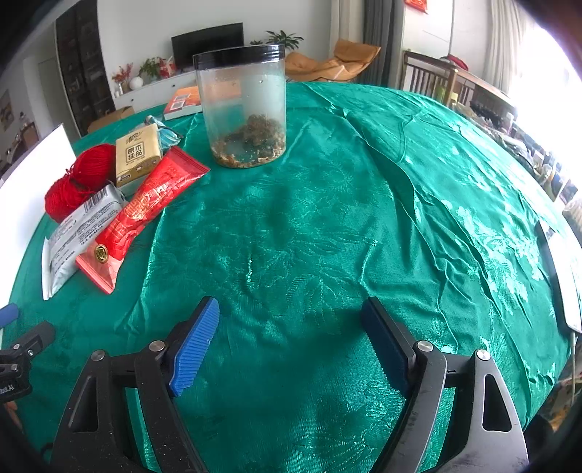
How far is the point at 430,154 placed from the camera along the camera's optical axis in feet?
0.79

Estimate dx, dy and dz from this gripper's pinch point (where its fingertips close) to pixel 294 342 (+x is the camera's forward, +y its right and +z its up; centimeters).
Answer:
(-2.1, 0.3, -1.7)

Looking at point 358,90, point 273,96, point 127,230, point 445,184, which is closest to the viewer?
point 127,230

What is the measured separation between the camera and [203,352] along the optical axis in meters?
0.09

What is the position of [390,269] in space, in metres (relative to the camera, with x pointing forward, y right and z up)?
(0.135, 0.067, -0.019)

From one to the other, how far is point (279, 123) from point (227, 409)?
9.06 inches

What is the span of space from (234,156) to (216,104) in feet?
0.18

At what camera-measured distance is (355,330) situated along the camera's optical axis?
111mm

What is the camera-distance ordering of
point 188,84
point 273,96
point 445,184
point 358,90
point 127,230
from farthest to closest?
1. point 188,84
2. point 358,90
3. point 445,184
4. point 273,96
5. point 127,230

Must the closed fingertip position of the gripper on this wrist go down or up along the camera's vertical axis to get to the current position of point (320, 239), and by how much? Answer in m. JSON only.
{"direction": "up", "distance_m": 0.037}

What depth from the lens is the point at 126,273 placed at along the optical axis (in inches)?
5.31

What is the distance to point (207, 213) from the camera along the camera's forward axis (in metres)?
0.17

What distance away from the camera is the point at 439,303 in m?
0.12

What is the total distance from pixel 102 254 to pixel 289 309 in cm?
13.8

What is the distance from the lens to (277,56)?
143 millimetres

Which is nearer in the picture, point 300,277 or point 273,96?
point 300,277

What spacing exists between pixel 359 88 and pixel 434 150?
33.8cm

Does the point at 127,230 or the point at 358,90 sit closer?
the point at 127,230

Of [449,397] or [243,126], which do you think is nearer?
[449,397]

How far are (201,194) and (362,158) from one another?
6.54 inches

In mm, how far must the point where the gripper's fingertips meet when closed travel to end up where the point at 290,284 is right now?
11

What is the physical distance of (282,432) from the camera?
0.256ft

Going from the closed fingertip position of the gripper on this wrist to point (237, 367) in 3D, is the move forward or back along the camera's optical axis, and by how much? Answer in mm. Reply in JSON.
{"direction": "back", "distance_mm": 29}

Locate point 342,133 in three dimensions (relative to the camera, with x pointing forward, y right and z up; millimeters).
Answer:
(259, 70, 137)

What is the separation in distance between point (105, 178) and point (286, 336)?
0.25 m

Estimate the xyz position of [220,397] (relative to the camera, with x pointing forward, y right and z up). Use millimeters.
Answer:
(89, -34, -78)

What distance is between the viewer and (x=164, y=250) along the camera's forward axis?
14.8 cm
